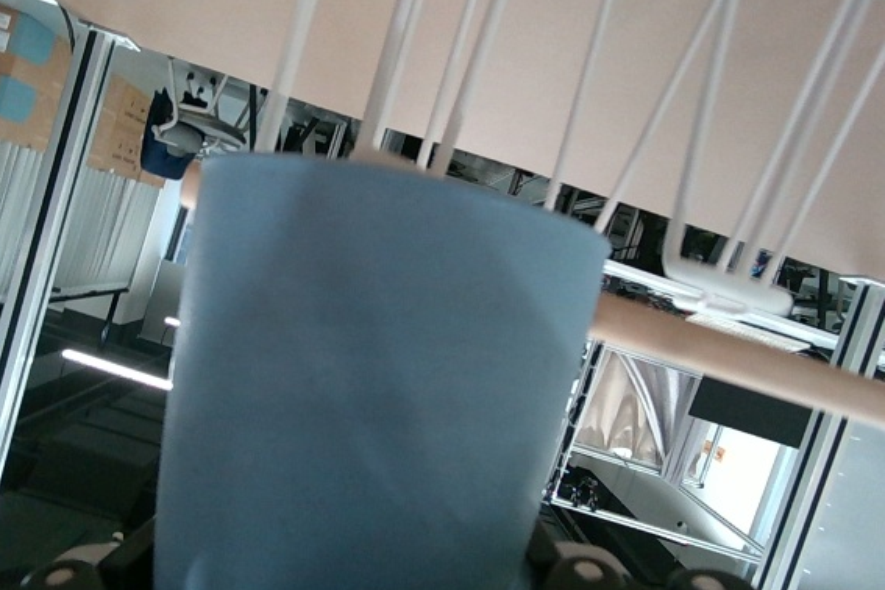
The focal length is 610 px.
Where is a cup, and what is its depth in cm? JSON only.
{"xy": [362, 426], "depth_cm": 9.0}
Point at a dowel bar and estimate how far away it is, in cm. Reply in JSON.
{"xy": [737, 355], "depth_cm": 17.5}
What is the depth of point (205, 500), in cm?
9.7
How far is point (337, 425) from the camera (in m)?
0.090
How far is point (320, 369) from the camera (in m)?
0.089
